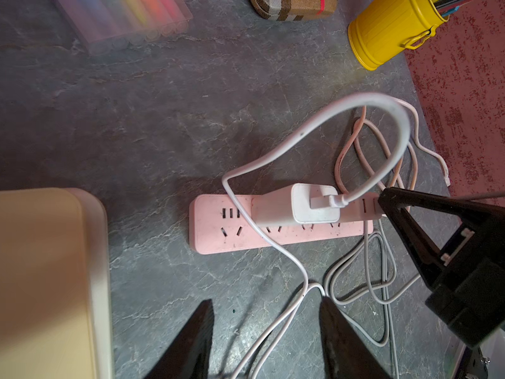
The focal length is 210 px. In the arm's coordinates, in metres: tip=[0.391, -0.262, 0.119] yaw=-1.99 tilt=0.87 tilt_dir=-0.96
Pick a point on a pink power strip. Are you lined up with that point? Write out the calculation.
Pink power strip: pixel (213, 230)
Spot straight below the gripper: (201, 278)
Gap right in the picture ≈ 0.000 m
Gap up in the picture ≈ 0.037 m
Picture right, in the arm's axes = (cos(yaw), sin(yaw)) = (cos(-1.99), sin(-1.99)) = (-0.407, -0.913)
Picture up, in the arm's axes = (-sin(yaw), cos(yaw)) = (0.913, -0.407)
Move = gap right × picture right + gap up × picture up = 0.000 × (-0.407, -0.913) + 0.037 × (0.913, -0.407) = (0.034, -0.015) m
New position = tip + move = (0.391, -0.262) + (0.034, -0.015) = (0.425, -0.277) m
Length of the move = √(0.034² + (-0.015)²) = 0.037 m
Lined up (within 0.02 m)? 0.037 ≥ 0.02, so no
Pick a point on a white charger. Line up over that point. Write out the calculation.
White charger: pixel (292, 203)
Spot straight below the gripper: (201, 278)
Gap right in the picture ≈ 0.032 m
Gap up in the picture ≈ 0.050 m
Picture right, in the arm's axes = (cos(yaw), sin(yaw)) = (cos(-1.99), sin(-1.99)) = (-0.407, -0.913)
Picture up, in the arm's axes = (-sin(yaw), cos(yaw)) = (0.913, -0.407)
Move = gap right × picture right + gap up × picture up = 0.032 × (-0.407, -0.913) + 0.050 × (0.913, -0.407) = (0.033, -0.050) m
New position = tip + move = (0.391, -0.262) + (0.033, -0.050) = (0.424, -0.312) m
Length of the move = √(0.033² + (-0.050)²) = 0.060 m
Already lined up (within 0.02 m)? 0.060 ≥ 0.02, so no
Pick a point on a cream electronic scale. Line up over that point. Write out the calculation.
Cream electronic scale: pixel (24, 279)
Spot straight below the gripper: (201, 278)
Gap right in the picture ≈ -0.099 m
Gap up in the picture ≈ 0.011 m
Picture right, in the arm's axes = (cos(yaw), sin(yaw)) = (cos(-1.99), sin(-1.99)) = (-0.407, -0.913)
Picture up, in the arm's axes = (-sin(yaw), cos(yaw)) = (0.913, -0.407)
Move = gap right × picture right + gap up × picture up = -0.099 × (-0.407, -0.913) + 0.011 × (0.913, -0.407) = (0.050, 0.086) m
New position = tip + move = (0.391, -0.262) + (0.050, 0.086) = (0.441, -0.176) m
Length of the move = √(0.050² + 0.086²) = 0.099 m
Already lined up (within 0.02 m)? 0.099 ≥ 0.02, so no
